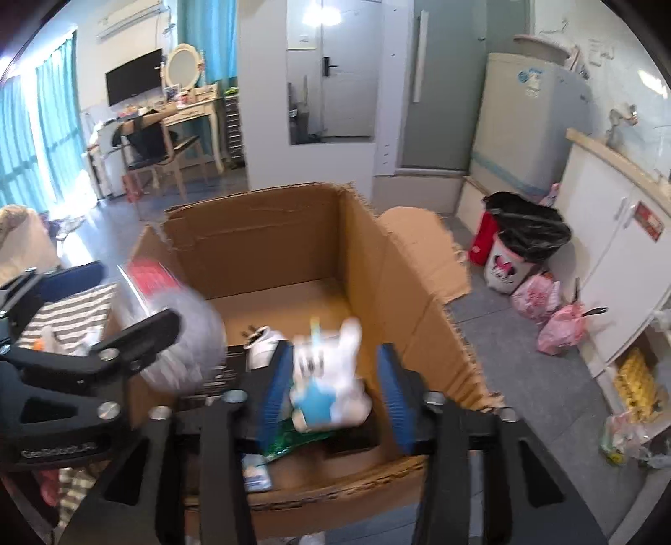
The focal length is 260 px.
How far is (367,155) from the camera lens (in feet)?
3.668

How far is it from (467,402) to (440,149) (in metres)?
1.415

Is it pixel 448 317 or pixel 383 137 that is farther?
pixel 383 137

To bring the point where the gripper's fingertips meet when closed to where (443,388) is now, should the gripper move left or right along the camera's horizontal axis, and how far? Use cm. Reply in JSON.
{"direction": "right", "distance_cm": 7.1}

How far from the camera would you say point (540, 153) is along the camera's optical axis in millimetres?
730

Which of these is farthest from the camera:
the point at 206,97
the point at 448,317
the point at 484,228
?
the point at 206,97

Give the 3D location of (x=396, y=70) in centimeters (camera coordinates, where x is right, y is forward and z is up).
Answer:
(27.5, 85.4, 95.2)

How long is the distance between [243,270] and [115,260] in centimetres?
148.8

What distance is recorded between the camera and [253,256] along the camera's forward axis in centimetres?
31.9

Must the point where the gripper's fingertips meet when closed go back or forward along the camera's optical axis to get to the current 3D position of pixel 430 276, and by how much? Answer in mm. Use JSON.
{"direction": "forward", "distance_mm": 41}

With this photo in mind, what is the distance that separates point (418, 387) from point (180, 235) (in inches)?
11.79

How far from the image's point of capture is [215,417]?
2.37 inches

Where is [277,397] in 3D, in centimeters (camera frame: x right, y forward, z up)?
(-2.0, 8.2, -4.0)

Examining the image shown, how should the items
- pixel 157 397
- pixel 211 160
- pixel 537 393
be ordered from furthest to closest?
1. pixel 211 160
2. pixel 537 393
3. pixel 157 397

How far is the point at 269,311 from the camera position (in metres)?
0.332

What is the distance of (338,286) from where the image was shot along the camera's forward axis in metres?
0.364

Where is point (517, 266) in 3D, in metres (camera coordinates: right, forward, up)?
(0.736, 0.856, 0.059)

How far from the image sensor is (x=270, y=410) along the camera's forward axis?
0.237 ft

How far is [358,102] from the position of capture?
2536 millimetres

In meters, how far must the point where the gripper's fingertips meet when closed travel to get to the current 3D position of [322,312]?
0.204

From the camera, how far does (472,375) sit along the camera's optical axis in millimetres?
122

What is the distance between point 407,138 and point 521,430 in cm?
136.2

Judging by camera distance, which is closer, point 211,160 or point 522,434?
point 522,434

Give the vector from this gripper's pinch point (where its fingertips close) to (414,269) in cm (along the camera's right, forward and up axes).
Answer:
(5.6, 5.1, 4.5)

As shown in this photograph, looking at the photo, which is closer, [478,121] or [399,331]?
[399,331]

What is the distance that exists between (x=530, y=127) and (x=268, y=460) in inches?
52.02

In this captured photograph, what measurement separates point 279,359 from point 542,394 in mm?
1018
